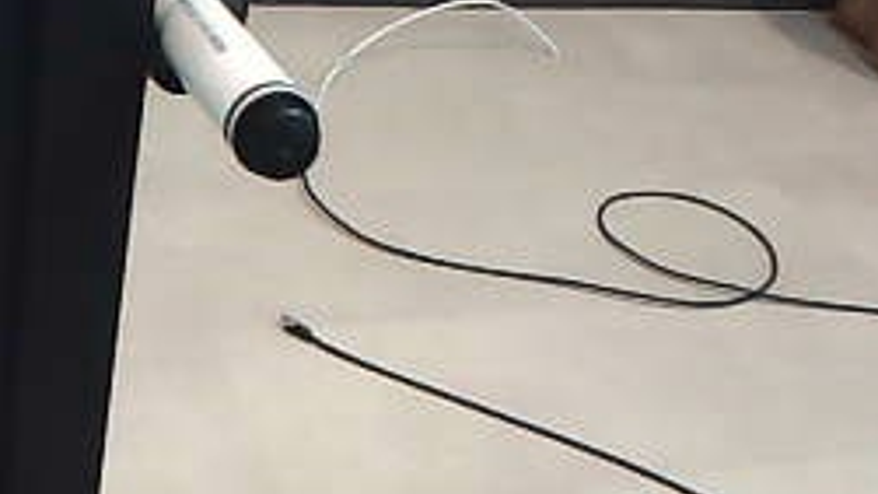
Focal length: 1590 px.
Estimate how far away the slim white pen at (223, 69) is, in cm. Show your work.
Real size ≈ 1.6 cm
Edges: (193, 99), (256, 38)
Apparent size = √((256 − 193)² + (99 − 38)²) = 88 px
Depth = focal length × real size / apparent size = 1590 × 1.6 / 88 = 28.9 cm
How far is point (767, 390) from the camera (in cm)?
183.1
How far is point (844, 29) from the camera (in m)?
2.87
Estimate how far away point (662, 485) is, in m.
1.65
